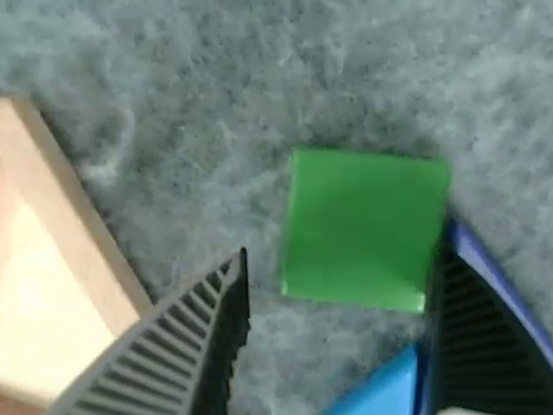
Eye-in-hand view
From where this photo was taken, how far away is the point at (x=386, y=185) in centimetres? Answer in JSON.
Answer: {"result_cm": 11.6}
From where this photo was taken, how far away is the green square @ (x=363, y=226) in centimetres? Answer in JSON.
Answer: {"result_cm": 11.9}
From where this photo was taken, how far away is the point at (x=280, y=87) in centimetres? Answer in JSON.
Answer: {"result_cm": 12.5}
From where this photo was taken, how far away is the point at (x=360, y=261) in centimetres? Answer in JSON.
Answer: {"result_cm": 12.0}
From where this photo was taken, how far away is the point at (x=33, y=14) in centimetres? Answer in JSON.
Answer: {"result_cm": 12.7}
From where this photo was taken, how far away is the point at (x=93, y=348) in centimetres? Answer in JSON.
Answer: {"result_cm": 13.9}
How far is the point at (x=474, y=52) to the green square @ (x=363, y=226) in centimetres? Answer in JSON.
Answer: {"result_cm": 4.7}
